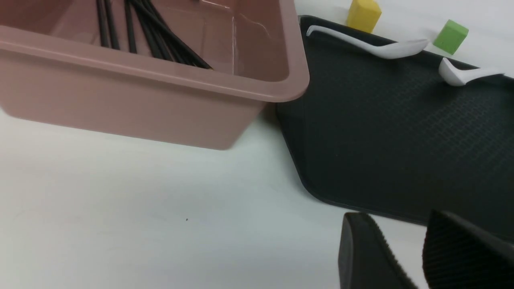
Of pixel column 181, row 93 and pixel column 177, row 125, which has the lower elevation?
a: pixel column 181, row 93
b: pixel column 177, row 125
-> b
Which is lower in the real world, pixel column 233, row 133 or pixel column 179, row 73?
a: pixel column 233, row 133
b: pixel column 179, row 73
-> a
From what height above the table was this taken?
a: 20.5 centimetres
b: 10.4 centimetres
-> a
